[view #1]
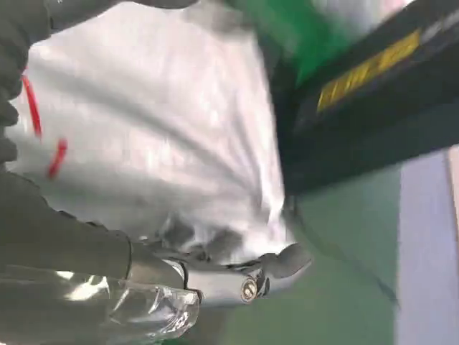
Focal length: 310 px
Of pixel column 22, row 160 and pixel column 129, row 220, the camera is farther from pixel column 129, row 220.
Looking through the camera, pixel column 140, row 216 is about 12 in away.
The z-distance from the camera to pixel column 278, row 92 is 19 in.
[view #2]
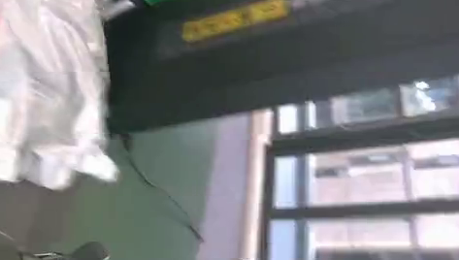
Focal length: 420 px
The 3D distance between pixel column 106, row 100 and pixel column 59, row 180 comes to 3 in.
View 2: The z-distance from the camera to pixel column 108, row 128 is 16 in.
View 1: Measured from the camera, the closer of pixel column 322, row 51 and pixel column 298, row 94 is pixel column 298, row 94.
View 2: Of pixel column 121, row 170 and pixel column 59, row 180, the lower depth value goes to pixel column 59, row 180.
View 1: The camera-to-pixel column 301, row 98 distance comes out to 14 in.
